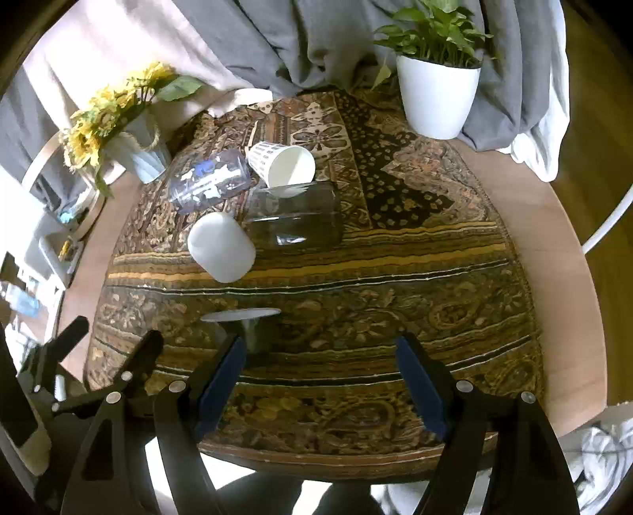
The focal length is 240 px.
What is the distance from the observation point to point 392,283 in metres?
0.251

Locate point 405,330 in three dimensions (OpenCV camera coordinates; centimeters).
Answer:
(8.4, 5.8, 22.7)

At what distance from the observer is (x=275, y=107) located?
1.477ft

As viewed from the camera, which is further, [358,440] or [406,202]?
[406,202]

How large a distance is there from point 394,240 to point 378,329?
10.6 cm

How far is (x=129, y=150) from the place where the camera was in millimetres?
348

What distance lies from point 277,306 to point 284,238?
74 millimetres

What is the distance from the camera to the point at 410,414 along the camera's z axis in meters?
0.188

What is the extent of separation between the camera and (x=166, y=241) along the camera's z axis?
1.125 feet

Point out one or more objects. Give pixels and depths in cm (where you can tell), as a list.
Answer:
- white frosted cup (222, 248): 24.3 cm
- checked paper cup (283, 164): 28.9 cm
- clear printed glass (210, 180)
- dark clear glass (297, 216)
- sunflower vase (131, 143): 33.6 cm
- white plant pot (435, 99): 27.5 cm

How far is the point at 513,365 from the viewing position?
0.183m

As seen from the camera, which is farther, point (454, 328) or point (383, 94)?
point (383, 94)

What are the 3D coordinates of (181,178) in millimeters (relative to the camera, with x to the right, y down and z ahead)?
(-208, -139, 303)

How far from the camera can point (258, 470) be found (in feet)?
0.593

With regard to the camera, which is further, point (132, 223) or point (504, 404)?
point (132, 223)

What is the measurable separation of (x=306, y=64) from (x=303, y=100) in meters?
0.088

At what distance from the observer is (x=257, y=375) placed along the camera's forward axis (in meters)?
0.229

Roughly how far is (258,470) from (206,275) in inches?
9.61
